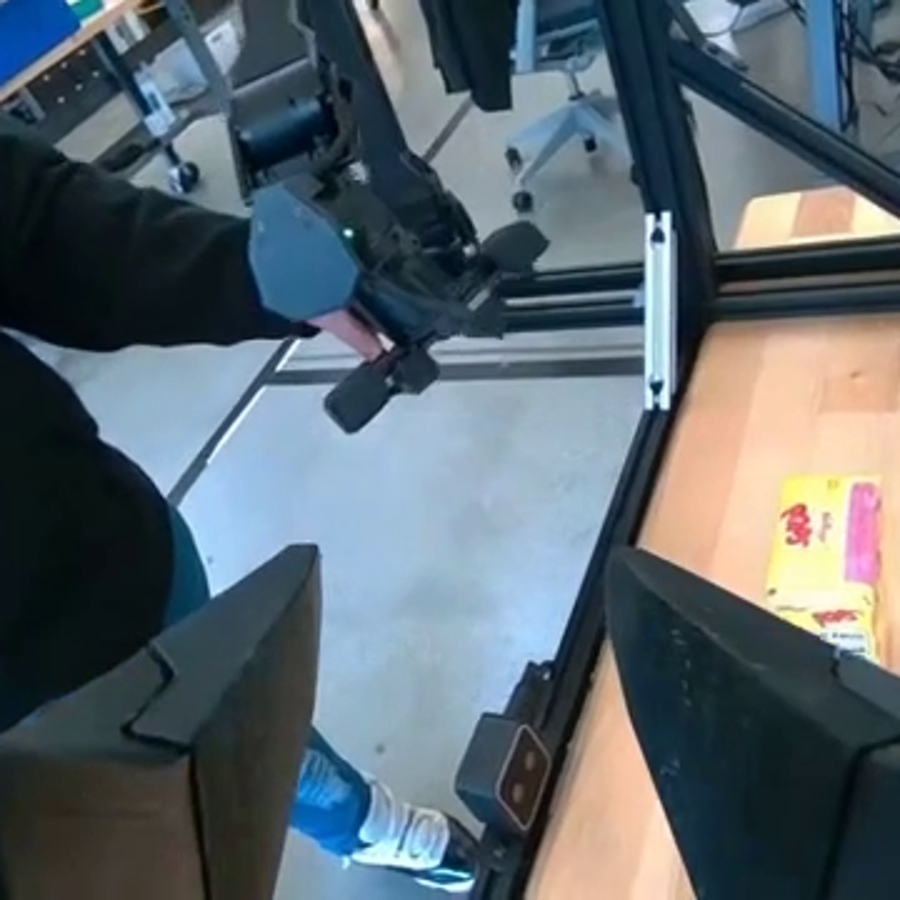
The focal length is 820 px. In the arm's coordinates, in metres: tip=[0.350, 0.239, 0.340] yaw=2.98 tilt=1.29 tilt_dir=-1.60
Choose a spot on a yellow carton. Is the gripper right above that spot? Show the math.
Yellow carton: at (826, 536)
Spot straight below the gripper: below the image
Error right in the image ≈ 0.093 m
Error up in the image ≈ 0.178 m
Image right, in the arm's axes = (cos(yaw), sin(yaw)) = (cos(2.98), sin(2.98)) = (-0.987, 0.161)
Image up, in the arm's axes = (-sin(yaw), cos(yaw)) = (-0.161, -0.987)
Move = error right × image right + error up × image up = 0.093 × (-0.987, 0.161) + 0.178 × (-0.161, -0.987) = (-0.120, -0.161) m
New position = tip + move = (0.350, 0.239) + (-0.120, -0.161) = (0.230, 0.078) m
Distance to move = √((-0.120)² + (-0.161)²) = 0.201 m
Lined up (within 0.02 m)? 0.201 ≥ 0.02, so no
